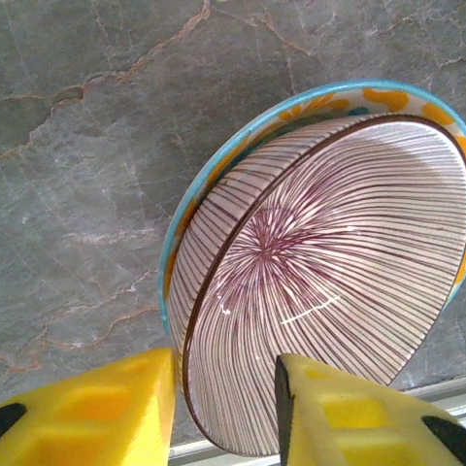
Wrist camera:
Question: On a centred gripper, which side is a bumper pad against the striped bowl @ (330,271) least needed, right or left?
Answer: Left.

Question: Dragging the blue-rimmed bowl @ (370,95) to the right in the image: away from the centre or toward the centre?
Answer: Away from the centre.

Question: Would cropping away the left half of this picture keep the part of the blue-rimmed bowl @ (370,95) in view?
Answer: Yes.

